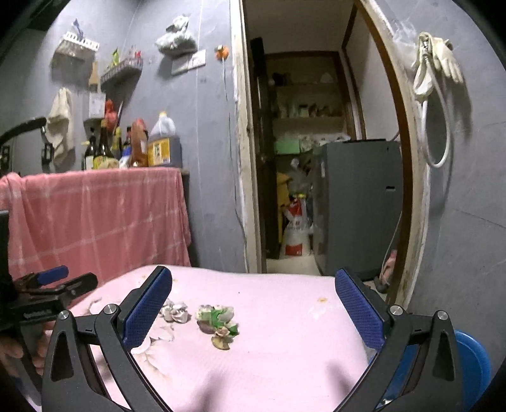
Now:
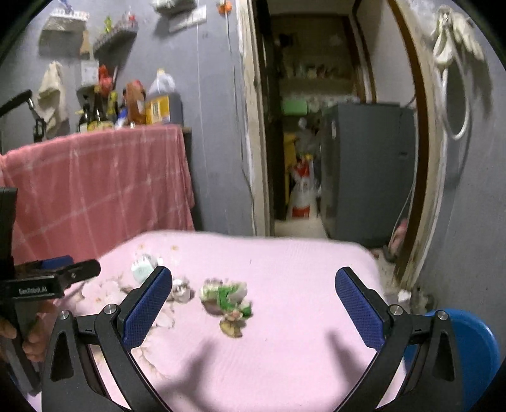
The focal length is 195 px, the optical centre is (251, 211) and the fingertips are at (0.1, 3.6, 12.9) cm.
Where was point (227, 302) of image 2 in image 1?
[218, 321]
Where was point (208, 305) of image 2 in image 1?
[202, 324]
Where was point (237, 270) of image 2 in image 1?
[228, 299]
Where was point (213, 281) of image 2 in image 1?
[207, 306]
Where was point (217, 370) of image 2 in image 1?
[208, 372]
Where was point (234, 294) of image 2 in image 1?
[223, 315]
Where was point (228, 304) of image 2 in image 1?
[218, 323]
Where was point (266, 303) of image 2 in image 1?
[250, 324]
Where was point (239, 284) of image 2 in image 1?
[227, 308]
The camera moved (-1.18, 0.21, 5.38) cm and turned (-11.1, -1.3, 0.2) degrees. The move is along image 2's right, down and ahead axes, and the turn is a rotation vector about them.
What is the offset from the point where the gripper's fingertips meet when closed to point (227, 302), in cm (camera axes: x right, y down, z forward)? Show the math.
Match in image 1: (218, 321)
Lens distortion: too large to triangulate
Depth by eye ≈ 17.1 cm
Right of the camera ≈ -2.2 cm
Down from the camera ≈ 8.6 cm
From the fingertips = (right, down, depth) − fingertips = (-2.2, 8.6, 17.1) − (0.1, 3.6, 12.9) = (-2.3, 5.0, 4.2) cm
Between the fingers? no
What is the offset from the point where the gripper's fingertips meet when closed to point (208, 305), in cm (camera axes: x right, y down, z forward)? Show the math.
Match in image 1: (202, 324)
Lens distortion: too large to triangulate
Depth by eye ≈ 18.4 cm
Right of the camera ≈ -4.4 cm
Down from the camera ≈ 9.8 cm
From the fingertips = (right, down, depth) − fingertips = (-4.4, 9.8, 18.4) − (0.1, 3.6, 12.9) = (-4.5, 6.2, 5.5) cm
Between the fingers? no
